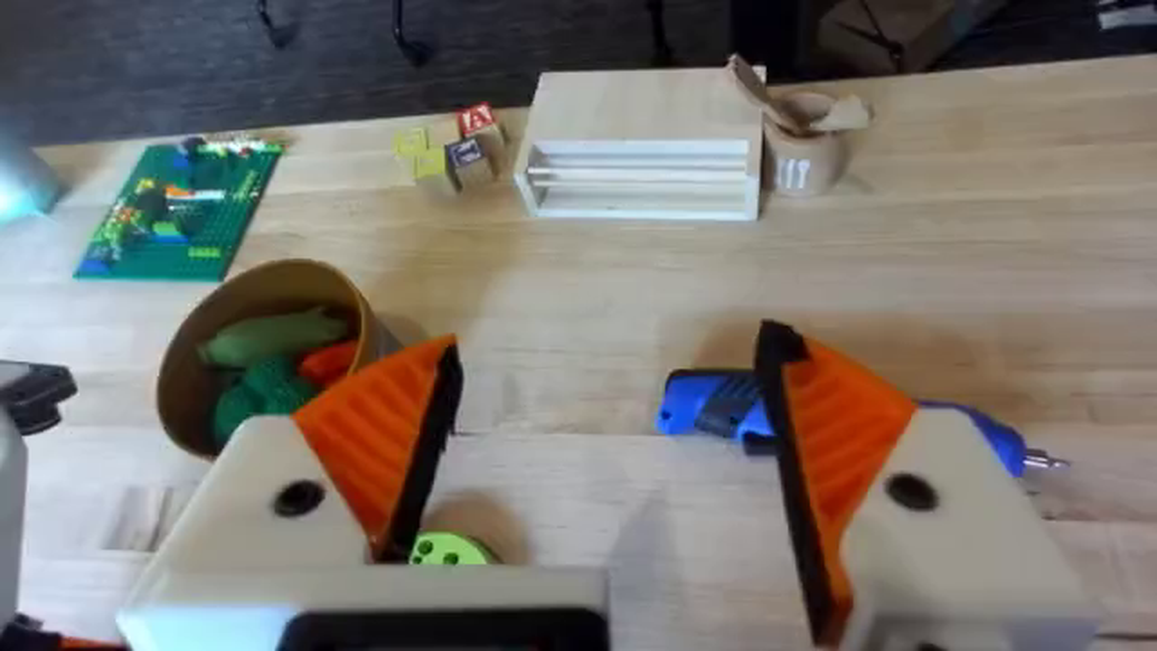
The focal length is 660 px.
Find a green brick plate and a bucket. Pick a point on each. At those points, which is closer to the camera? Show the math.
Green brick plate: pixel (178, 207), depth ≈ 60.5 cm
Bucket: pixel (263, 353), depth ≈ 44.2 cm
Depths: 44.2 < 60.5
Closer: bucket
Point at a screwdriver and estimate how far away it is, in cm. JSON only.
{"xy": [725, 407], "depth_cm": 41.2}
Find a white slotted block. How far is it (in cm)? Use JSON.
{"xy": [637, 149], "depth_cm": 50.9}
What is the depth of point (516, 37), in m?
1.715
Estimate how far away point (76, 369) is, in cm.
56.3
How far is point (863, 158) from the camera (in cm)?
52.5
